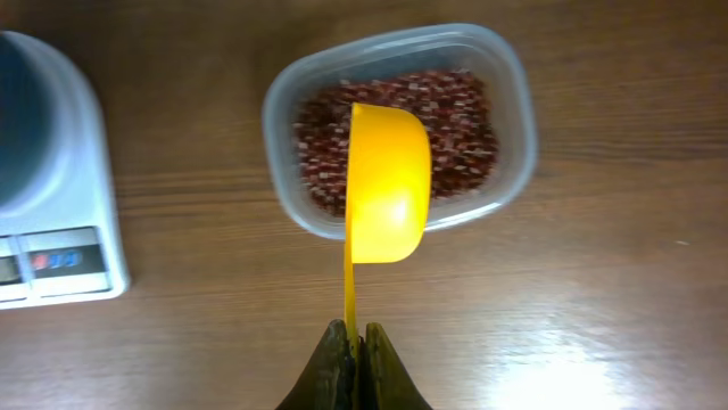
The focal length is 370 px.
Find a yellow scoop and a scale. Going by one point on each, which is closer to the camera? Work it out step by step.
Yellow scoop: at (388, 174), depth ≈ 11.7 cm
Scale: at (61, 254), depth ≈ 30.0 cm
Comparison: 11.7 < 30.0
Closer to the camera: yellow scoop
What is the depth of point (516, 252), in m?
0.296
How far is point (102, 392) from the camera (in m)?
0.324
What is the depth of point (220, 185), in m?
0.309
